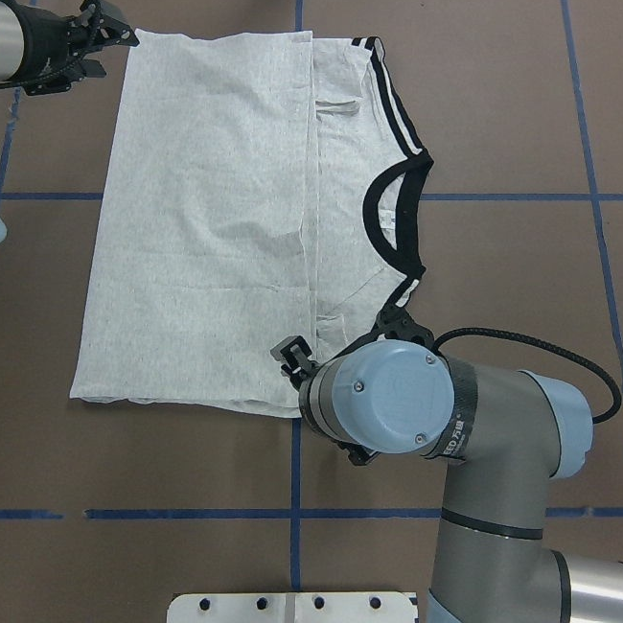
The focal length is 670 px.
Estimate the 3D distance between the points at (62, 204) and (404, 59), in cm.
52.4
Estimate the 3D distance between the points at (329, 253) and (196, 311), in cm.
18.4
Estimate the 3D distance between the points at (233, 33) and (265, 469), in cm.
62.0
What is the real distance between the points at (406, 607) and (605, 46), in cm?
81.4
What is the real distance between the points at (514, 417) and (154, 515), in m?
0.455
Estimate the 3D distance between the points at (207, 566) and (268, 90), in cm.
61.8
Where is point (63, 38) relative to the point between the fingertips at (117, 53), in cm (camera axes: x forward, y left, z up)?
-13.4, 1.5, -3.0
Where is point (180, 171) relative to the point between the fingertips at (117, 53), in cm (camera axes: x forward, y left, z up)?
9.0, -5.9, -12.8
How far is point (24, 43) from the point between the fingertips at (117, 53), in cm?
18.4
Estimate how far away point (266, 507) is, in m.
0.763
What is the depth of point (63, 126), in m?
0.932
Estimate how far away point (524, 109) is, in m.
0.949
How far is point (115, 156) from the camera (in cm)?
91.6
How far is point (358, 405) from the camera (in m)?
0.450
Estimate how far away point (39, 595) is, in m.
0.723
